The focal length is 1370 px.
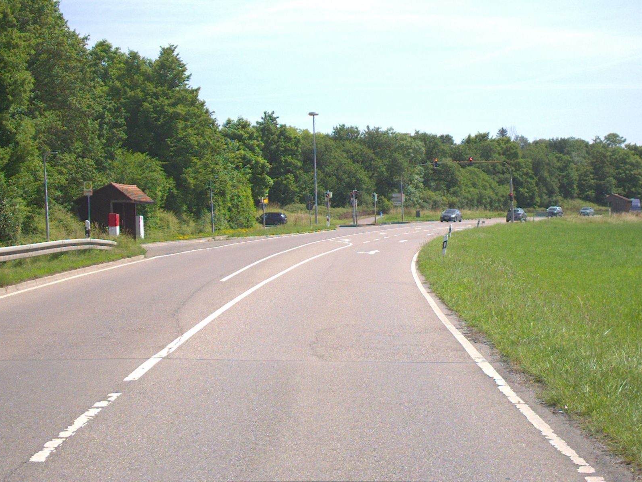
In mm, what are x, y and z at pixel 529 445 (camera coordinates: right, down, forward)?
(1395, 1354, 9182)

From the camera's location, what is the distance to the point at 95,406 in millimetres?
10741

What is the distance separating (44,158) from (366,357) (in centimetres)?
4417

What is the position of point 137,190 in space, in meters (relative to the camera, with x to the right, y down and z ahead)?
(-9.30, -2.51, 69.41)

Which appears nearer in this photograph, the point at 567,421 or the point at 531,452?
the point at 531,452

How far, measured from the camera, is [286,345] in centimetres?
1605

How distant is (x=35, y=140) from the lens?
186 ft

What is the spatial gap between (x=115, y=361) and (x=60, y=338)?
305 cm

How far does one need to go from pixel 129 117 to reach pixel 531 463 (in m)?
70.9

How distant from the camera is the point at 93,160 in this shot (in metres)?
69.2

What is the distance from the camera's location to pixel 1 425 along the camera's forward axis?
9848mm

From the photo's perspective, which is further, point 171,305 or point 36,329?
point 171,305

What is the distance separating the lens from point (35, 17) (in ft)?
222

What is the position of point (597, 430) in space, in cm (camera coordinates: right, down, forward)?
(194, 132, 965)

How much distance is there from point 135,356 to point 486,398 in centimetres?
447

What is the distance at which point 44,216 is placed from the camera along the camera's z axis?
200 ft

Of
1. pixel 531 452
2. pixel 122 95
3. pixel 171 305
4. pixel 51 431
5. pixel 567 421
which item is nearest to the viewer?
pixel 531 452

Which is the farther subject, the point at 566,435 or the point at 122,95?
the point at 122,95

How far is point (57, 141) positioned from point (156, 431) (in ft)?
190

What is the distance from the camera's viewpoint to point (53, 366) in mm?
13672

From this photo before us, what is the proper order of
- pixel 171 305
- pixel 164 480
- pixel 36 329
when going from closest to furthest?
pixel 164 480 → pixel 36 329 → pixel 171 305

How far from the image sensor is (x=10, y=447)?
29.2ft

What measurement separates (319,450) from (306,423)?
1031mm
